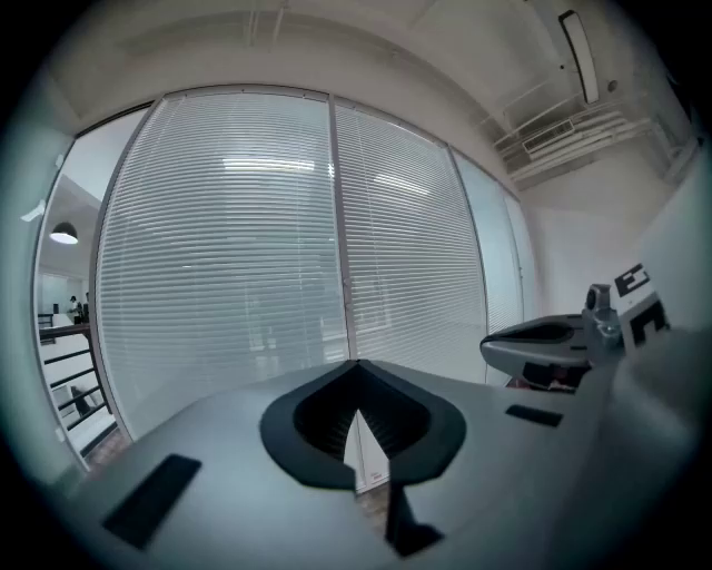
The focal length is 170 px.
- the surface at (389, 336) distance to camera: 0.700 m
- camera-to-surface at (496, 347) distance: 0.125 m
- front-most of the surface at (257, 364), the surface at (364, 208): the surface at (257, 364)
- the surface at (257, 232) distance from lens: 0.540 m
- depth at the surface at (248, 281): 0.514 m
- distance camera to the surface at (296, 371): 0.508 m
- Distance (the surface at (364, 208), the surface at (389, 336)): 0.582 m
